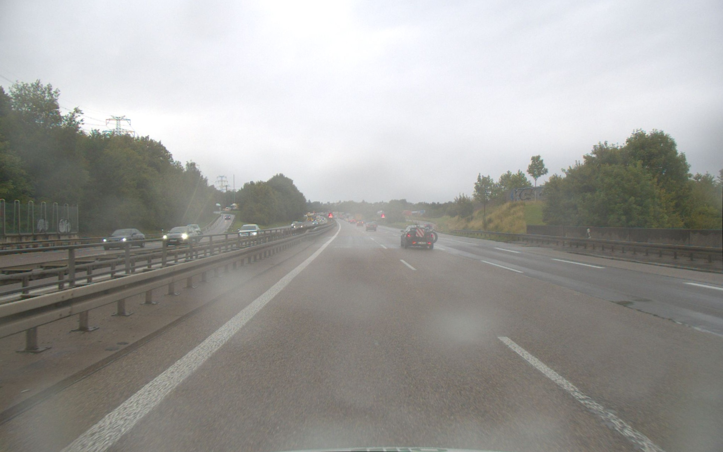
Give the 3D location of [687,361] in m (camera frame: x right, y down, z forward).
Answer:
(3.77, 1.56, 7.18)

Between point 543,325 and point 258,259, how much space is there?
50.8 feet

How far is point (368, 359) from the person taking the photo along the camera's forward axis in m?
7.02

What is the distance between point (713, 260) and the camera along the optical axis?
24870 mm

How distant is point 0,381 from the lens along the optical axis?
5.59 m

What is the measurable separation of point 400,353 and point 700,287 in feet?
39.2

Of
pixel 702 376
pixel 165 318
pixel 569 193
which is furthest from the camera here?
pixel 569 193

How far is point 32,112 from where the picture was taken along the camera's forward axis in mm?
54849

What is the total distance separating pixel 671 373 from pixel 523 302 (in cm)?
574

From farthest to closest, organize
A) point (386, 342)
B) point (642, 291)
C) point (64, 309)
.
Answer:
point (642, 291)
point (386, 342)
point (64, 309)

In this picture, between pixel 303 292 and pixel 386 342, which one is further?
pixel 303 292

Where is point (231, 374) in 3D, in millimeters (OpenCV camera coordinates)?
(-1417, 1513, 6345)

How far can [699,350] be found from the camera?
25.5 feet

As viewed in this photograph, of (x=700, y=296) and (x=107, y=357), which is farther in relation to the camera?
(x=700, y=296)

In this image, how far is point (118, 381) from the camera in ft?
19.3

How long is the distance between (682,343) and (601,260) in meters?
20.3

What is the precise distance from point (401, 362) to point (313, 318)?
11.3 feet

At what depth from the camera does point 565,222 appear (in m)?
51.1

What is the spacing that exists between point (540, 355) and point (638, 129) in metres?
54.5

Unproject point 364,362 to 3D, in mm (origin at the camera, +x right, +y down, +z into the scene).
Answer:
(-34, 1497, 6806)

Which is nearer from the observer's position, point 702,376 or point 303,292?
point 702,376

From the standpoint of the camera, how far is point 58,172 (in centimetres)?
5531

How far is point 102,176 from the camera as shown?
67291 millimetres
